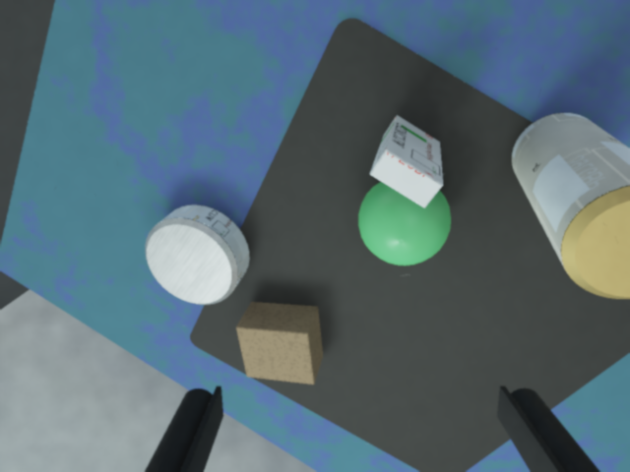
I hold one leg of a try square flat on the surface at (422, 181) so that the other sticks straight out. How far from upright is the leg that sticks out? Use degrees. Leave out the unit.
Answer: 1
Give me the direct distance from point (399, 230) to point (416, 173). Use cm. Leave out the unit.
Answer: 5
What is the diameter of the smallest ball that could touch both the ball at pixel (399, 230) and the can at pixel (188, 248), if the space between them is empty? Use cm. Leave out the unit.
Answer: 11
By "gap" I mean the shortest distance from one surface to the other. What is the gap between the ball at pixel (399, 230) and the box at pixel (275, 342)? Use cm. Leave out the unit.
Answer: 10
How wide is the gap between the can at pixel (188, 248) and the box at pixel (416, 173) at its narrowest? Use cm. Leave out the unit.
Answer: 15
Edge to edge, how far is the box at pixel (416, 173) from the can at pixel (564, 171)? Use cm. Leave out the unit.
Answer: 5
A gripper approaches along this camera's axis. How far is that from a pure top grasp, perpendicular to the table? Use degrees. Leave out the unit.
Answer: 31
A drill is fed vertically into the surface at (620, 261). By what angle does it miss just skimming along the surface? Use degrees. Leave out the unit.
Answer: 90
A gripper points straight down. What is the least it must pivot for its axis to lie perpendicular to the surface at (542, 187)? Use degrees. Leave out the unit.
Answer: 90
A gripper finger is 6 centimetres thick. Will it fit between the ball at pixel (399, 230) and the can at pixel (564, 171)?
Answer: No
